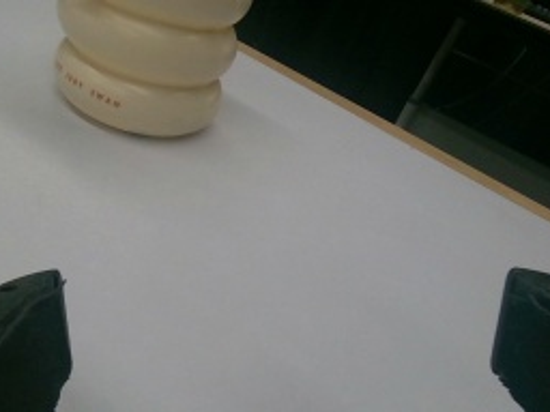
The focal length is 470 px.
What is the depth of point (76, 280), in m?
0.183
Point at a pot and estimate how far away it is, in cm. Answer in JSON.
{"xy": [145, 61], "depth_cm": 24.2}
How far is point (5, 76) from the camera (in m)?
0.284
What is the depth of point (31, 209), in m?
0.204
